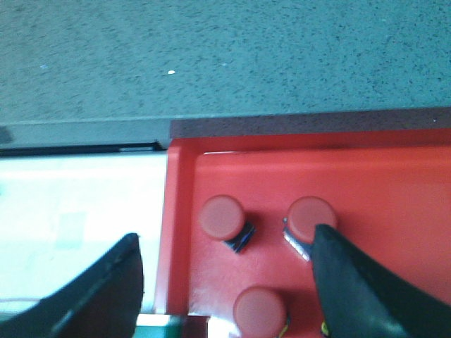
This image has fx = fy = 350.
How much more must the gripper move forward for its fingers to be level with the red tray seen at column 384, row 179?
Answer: around 21.9 cm
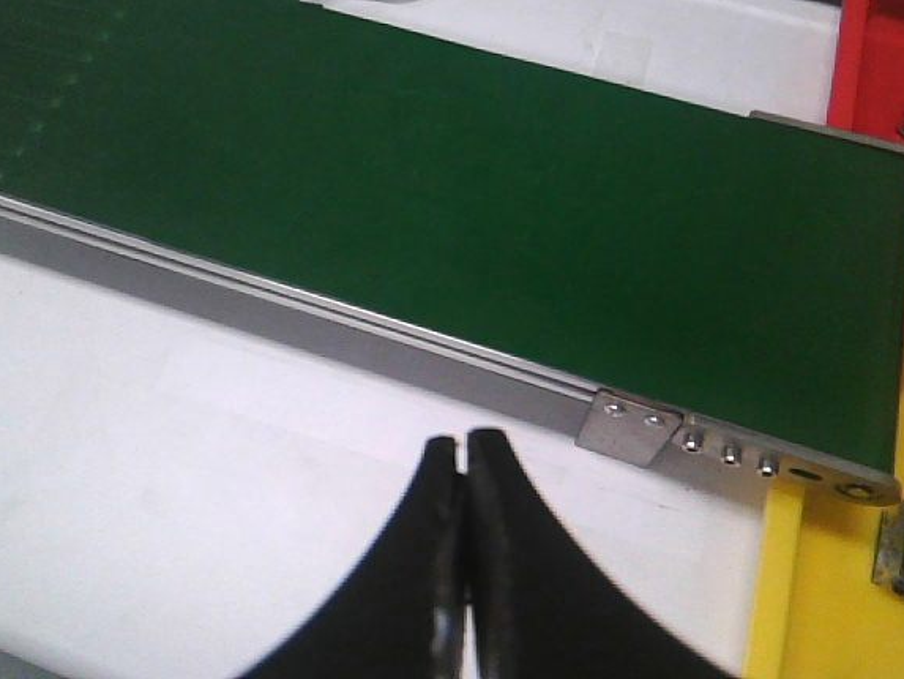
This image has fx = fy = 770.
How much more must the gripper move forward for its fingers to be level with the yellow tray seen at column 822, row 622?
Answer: around 15.6 cm
